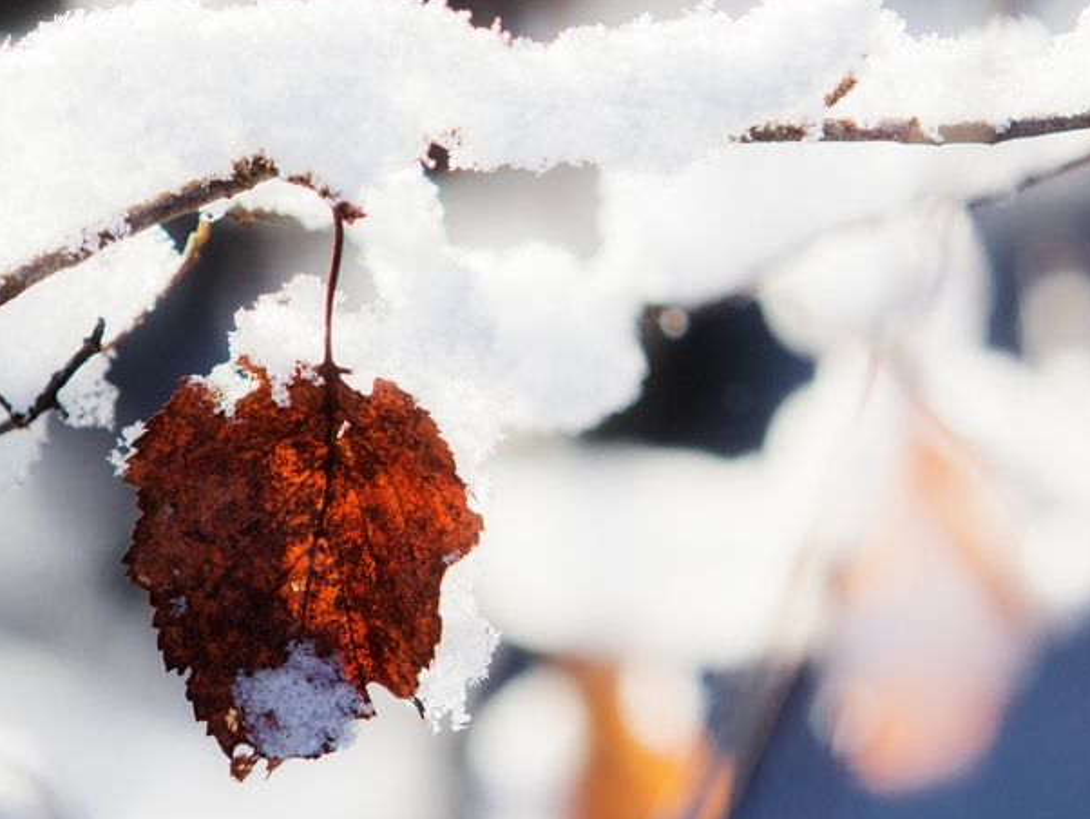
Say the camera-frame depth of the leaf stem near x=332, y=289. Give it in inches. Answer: 4.0 inches
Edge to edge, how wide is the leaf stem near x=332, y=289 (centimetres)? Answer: 0.1 centimetres
